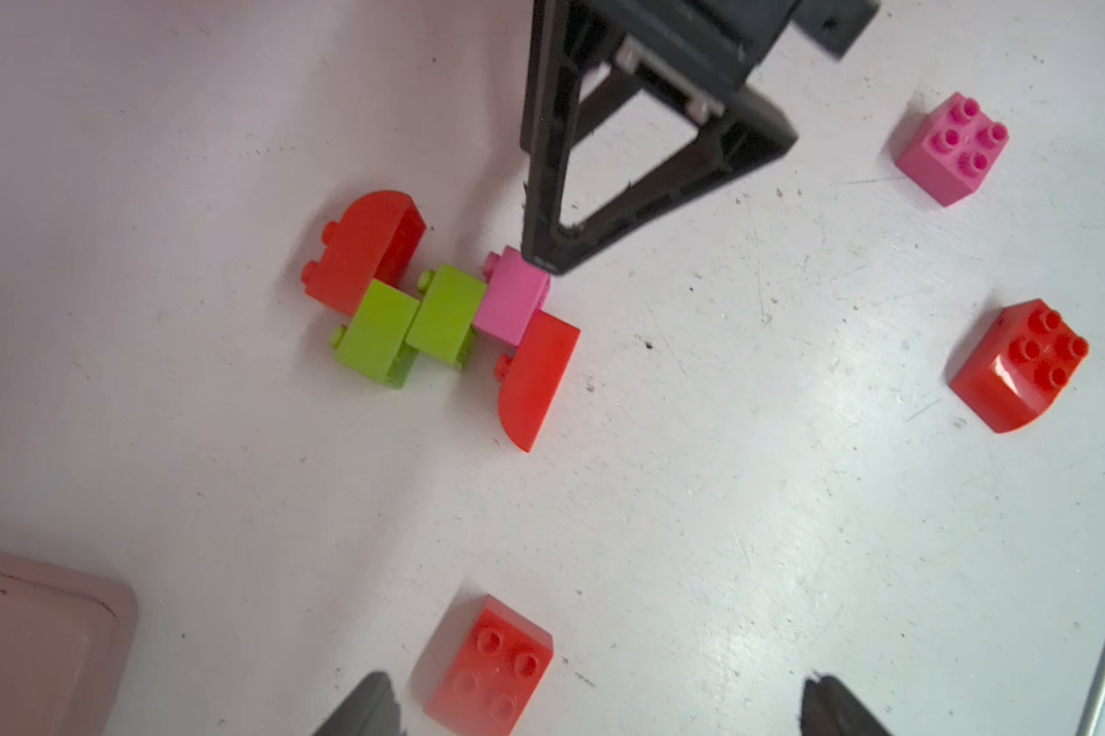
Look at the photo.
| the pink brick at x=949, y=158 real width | 0.034 m |
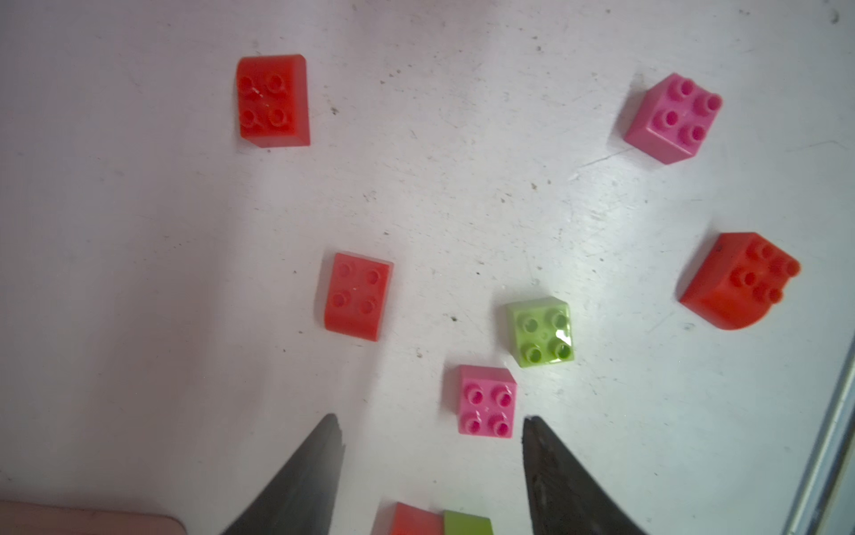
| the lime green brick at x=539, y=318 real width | 0.032 m |
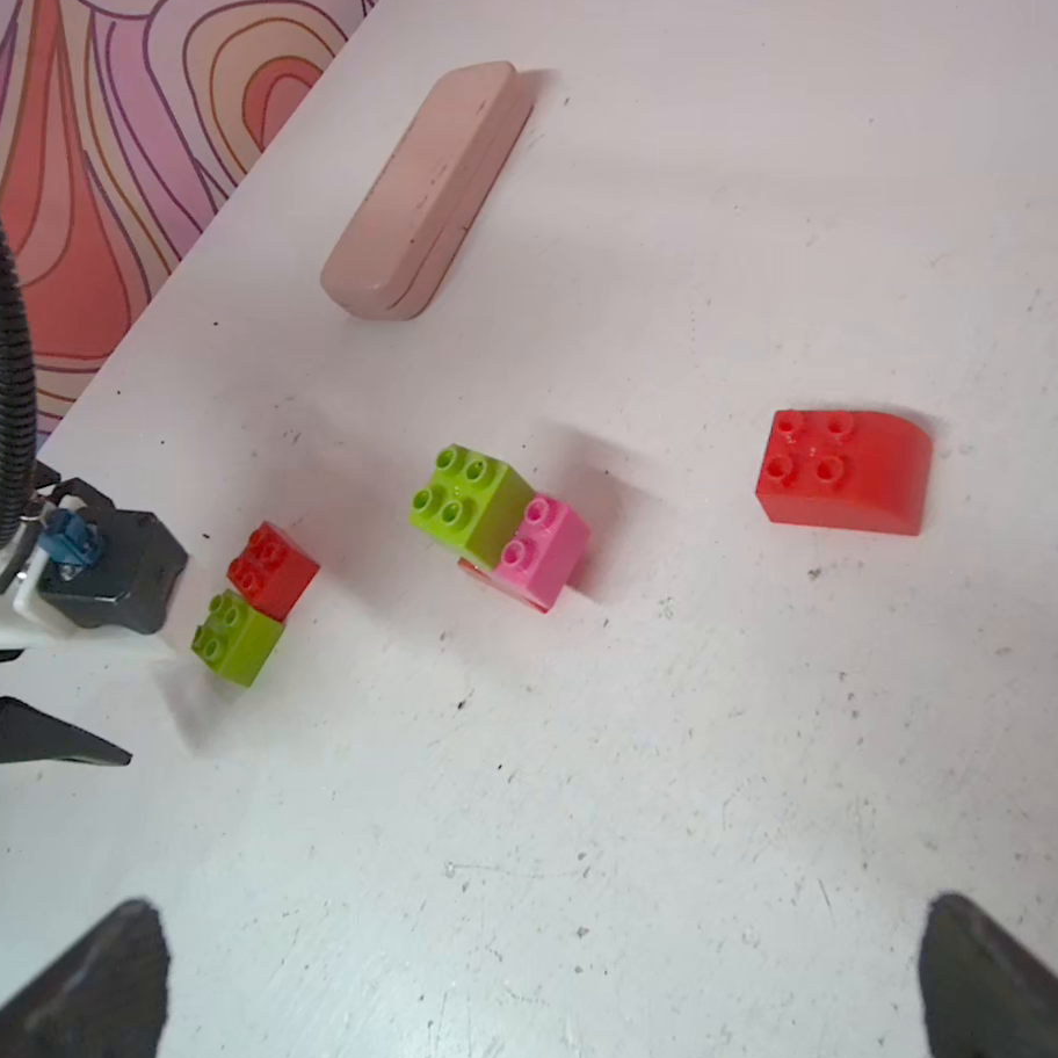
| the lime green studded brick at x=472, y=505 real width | 0.036 m |
